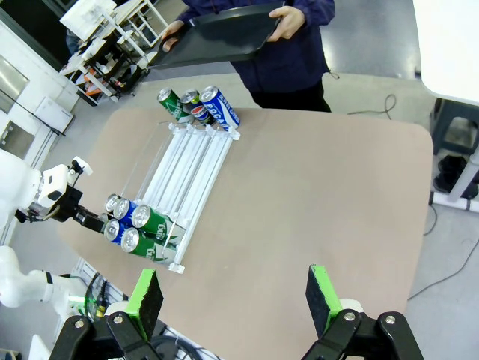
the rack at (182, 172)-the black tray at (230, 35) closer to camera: black tray
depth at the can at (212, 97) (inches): 24.4
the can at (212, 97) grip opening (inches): 2.0
